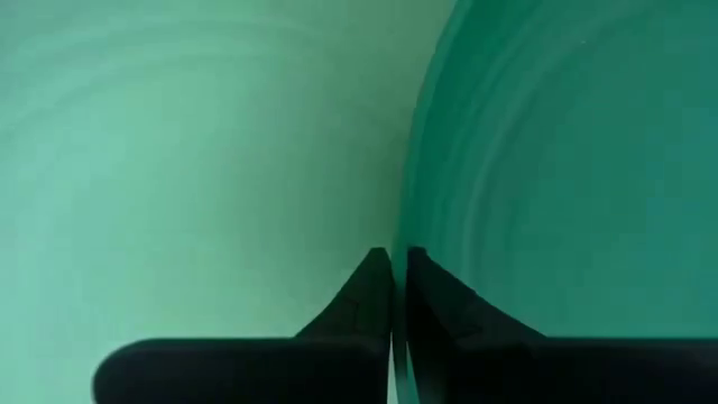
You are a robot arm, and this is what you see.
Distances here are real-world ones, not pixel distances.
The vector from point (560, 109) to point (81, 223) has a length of 0.196m.
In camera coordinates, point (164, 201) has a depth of 0.151m.
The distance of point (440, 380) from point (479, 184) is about 0.078m.
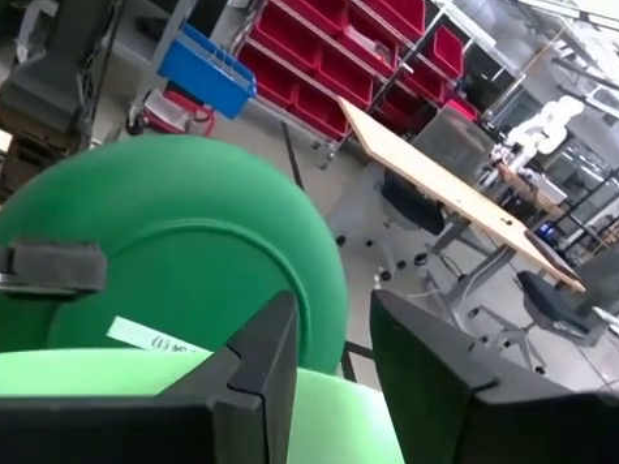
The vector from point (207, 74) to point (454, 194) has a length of 1.511m.
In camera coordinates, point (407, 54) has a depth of 3.529m.
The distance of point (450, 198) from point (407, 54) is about 1.810m.
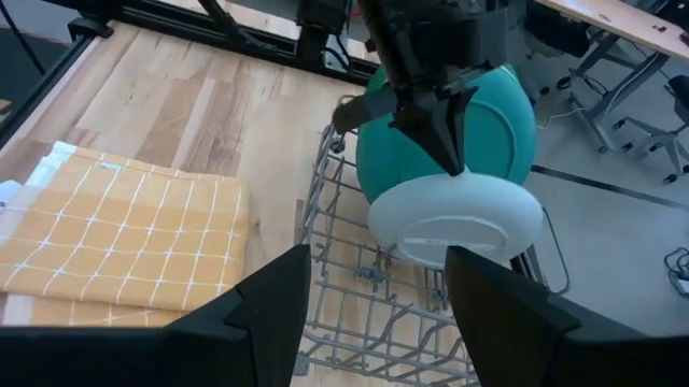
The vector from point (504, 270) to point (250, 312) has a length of 0.058m.
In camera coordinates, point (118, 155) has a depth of 0.464m.
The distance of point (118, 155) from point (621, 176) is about 3.124m.
